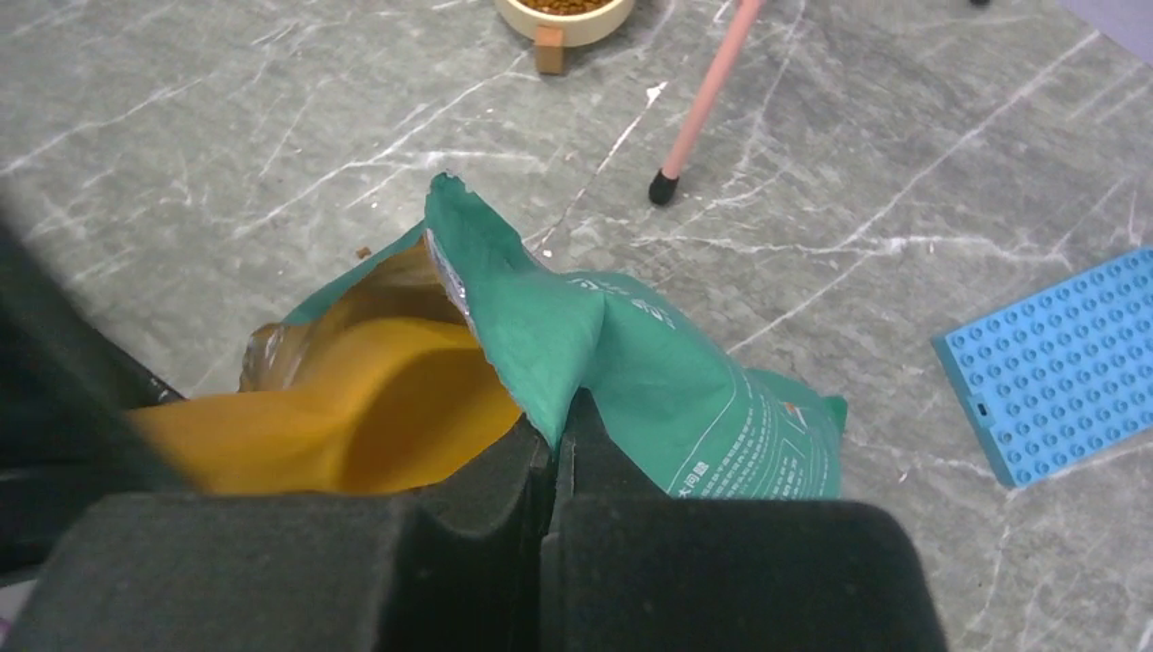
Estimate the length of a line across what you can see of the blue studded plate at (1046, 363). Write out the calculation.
True span ≈ 12.7 cm
Opposite edges: (1040, 292), (1107, 445)
Span in pixels = √((1107 − 1040)² + (445 − 292)²) = 167 px
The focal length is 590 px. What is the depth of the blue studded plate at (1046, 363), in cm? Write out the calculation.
Depth = focal length × true span / span in pixels = 590 × 12.7 / 167 = 44.9 cm
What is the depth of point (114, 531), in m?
0.033
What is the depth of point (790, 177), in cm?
48.4
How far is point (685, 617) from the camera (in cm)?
2.9
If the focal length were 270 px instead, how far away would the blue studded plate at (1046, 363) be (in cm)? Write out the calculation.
Depth = focal length × true span / span in pixels = 270 × 12.7 / 167 = 20.5 cm
